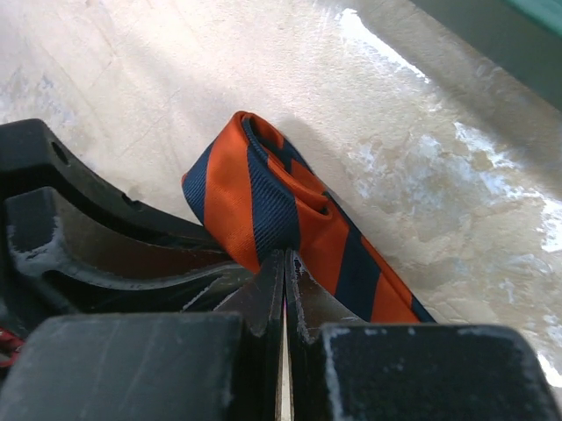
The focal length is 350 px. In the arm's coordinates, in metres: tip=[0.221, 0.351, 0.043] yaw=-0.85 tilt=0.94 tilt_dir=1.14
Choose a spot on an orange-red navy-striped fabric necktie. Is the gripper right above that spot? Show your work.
Orange-red navy-striped fabric necktie: pixel (252, 190)
Where the gripper would land: (313, 248)
Error right in the image: about -0.007 m
Error up in the image: about 0.029 m
Image right, in the arm's axes = (cos(yaw), sin(yaw)) = (cos(-0.85), sin(-0.85)) = (0.660, -0.751)
Image up, in the arm's axes = (-sin(yaw), cos(yaw)) = (0.751, 0.660)
Move = error right * image right + error up * image up = -0.007 * (0.660, -0.751) + 0.029 * (0.751, 0.660) = (0.017, 0.024) m
Target = tip + move = (0.221, 0.351) + (0.017, 0.024) = (0.238, 0.375) m
Distance to move = sqrt(0.017^2 + 0.024^2) = 0.029 m
Lined up (within 0.02 m)? 0.029 >= 0.02, so no
